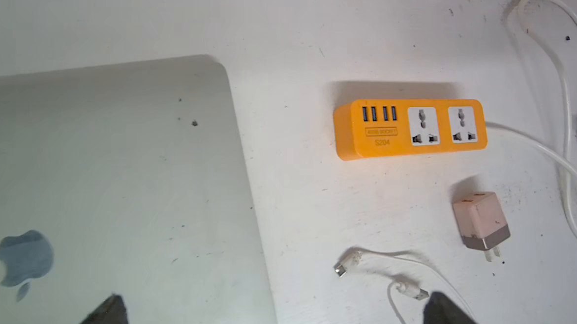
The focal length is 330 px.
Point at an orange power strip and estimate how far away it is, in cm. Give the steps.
Pixel: (380, 127)
Endpoints: (408, 100), (412, 154)
Apparent size = sqrt((412 - 408)^2 + (154 - 100)^2) = 54 px
True size ≈ 4.8 cm
Depth = focal length * true size / apparent size = 330 * 4.8 / 54 = 29.3 cm
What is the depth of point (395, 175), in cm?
32.9
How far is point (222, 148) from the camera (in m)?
0.265
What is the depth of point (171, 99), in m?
0.258
